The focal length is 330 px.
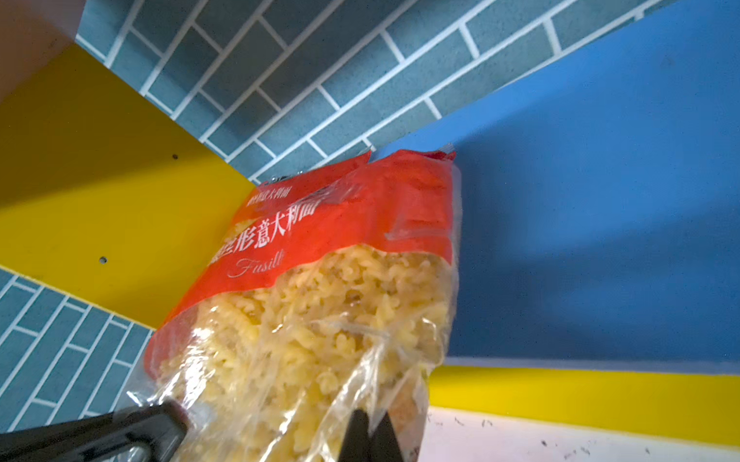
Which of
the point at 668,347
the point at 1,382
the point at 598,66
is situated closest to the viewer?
the point at 668,347

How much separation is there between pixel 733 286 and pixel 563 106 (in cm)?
13.4

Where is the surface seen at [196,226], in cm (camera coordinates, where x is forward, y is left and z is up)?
(37.2, 19.9, 0.4)

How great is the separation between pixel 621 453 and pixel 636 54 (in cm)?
23.8

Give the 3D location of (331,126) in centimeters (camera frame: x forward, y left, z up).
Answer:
(42.4, 5.0, 12.5)

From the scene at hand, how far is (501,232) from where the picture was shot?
0.20 metres

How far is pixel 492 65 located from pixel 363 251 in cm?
31.1

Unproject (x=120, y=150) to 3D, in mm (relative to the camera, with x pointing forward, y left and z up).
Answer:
(332, 255, 77)

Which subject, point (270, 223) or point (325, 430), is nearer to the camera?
point (325, 430)

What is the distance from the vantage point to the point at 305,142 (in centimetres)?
44.7

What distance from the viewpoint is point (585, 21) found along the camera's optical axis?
30.9cm

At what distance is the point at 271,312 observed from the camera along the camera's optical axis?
129mm

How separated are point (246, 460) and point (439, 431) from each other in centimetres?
25.1

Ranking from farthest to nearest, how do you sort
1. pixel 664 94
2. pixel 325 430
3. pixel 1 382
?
pixel 1 382 → pixel 664 94 → pixel 325 430

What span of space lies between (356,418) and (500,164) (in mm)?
191

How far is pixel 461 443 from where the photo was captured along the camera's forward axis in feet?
0.93

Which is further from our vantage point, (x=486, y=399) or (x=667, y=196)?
(x=486, y=399)

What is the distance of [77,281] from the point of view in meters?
0.29

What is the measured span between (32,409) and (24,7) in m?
0.64

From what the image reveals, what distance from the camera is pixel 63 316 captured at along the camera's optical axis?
2.018 ft

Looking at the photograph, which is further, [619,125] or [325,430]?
[619,125]

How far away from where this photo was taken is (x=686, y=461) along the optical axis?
0.20 metres

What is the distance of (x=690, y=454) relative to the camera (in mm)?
199
